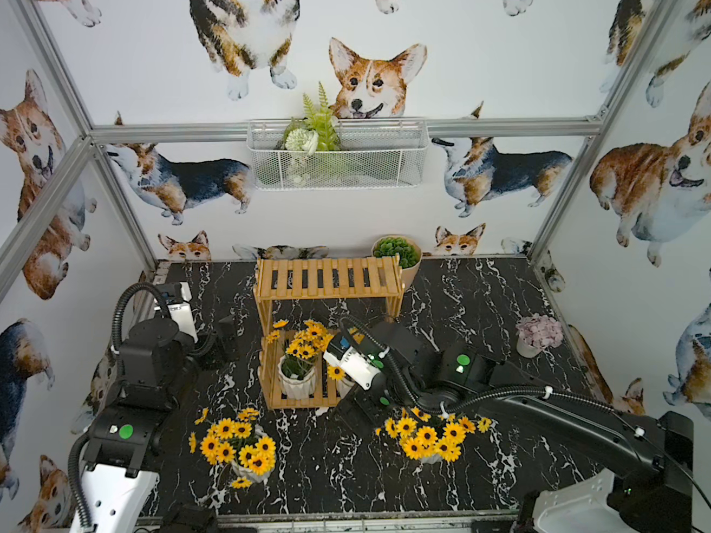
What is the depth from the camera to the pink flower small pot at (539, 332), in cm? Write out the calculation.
Actual size ≈ 9.8 cm
Opposite edges: (539, 312), (539, 353)
Apparent size = 353 - 312 = 41 px
Focal length ≈ 400 px
Distance from the camera = focal length * actual size / apparent size = 400 * 9.8 / 41 = 95.6 cm
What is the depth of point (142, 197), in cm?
109.7
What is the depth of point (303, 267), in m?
0.84
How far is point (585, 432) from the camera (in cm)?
44.0
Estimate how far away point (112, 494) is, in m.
0.42
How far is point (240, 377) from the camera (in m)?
0.99
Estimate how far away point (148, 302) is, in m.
1.18
